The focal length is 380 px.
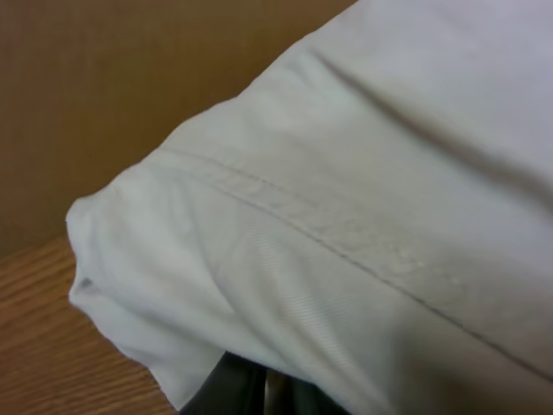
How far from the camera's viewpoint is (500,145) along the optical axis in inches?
5.48

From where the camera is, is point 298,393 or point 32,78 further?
point 32,78

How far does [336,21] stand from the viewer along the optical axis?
151 mm

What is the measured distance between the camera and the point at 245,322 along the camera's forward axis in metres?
0.09

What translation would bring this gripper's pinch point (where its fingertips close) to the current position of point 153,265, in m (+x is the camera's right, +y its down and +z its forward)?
(-0.032, -0.019, 0.004)

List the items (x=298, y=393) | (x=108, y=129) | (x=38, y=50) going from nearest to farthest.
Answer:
(x=298, y=393)
(x=38, y=50)
(x=108, y=129)

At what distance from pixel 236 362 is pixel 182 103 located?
0.557 ft

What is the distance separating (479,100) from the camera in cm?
14.7

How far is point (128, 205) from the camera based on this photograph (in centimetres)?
10.8

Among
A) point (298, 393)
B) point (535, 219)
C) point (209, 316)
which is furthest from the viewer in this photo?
point (535, 219)

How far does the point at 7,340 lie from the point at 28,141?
10.5 cm

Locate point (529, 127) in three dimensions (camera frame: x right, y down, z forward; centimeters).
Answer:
(9.8, -3.1, 14.4)

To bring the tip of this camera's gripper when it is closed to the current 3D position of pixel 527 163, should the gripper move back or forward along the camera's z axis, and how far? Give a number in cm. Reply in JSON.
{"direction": "forward", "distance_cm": 4.2}

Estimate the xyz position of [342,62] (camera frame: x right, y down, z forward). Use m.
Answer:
(0.025, -0.054, 0.140)

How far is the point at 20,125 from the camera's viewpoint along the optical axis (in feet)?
0.64

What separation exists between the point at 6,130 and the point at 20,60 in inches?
1.63

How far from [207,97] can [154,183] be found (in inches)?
4.57

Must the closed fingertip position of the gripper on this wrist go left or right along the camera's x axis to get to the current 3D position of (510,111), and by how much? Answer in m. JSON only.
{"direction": "right", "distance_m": 0.093}

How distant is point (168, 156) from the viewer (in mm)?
110

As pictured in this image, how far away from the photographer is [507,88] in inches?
5.87

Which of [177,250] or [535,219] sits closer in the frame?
[177,250]

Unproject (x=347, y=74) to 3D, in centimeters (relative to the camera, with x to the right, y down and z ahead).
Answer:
(2.6, -4.9, 13.8)

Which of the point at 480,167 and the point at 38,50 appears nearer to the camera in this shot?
the point at 480,167

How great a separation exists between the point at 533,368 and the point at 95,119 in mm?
219

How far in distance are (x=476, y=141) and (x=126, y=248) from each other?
127mm

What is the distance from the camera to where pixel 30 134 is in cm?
19.9

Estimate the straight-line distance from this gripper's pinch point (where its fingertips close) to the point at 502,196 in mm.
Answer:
98
